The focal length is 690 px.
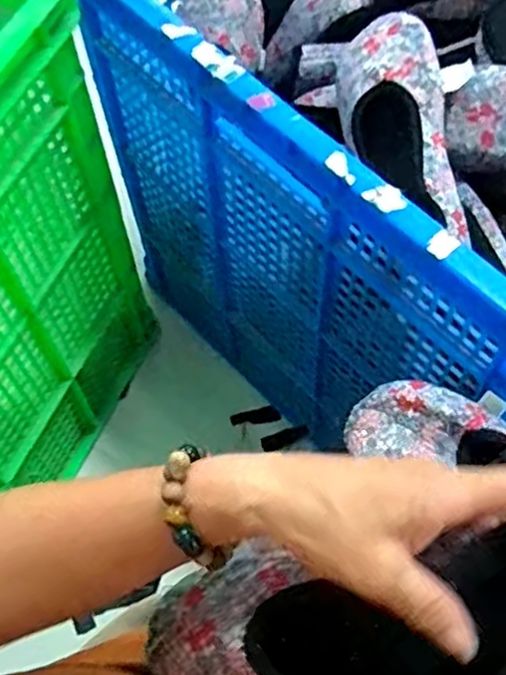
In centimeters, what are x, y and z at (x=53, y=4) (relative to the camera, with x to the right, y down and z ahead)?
(-17.0, -27.7, 66.8)

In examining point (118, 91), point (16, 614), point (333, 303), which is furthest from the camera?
point (118, 91)

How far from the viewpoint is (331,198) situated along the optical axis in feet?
1.930

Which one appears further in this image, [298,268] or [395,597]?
[298,268]

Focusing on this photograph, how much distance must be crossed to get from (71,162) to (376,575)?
24.65 inches

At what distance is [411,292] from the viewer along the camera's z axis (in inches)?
23.61

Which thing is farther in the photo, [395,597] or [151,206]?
[151,206]

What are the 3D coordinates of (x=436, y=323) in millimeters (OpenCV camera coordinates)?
(159, -8, 600)

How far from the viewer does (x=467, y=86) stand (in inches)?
26.33

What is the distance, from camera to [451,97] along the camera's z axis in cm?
67.4

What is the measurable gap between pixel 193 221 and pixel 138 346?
263 mm

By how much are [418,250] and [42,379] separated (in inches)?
19.68

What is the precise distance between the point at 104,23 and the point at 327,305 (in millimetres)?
357

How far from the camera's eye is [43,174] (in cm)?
73.7

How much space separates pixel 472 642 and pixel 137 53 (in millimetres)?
656

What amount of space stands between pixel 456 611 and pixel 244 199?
545 mm

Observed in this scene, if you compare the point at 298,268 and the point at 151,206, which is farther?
the point at 151,206

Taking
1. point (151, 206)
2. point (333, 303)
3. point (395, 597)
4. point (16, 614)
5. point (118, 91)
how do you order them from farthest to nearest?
point (151, 206) > point (118, 91) > point (333, 303) > point (16, 614) > point (395, 597)

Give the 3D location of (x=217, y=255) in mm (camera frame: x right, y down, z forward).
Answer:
(-42, -92, 881)

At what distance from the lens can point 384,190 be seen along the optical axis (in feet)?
1.773

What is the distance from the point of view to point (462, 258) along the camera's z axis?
1.683 ft

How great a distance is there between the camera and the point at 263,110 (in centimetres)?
60.4

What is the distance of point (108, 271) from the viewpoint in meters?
0.930
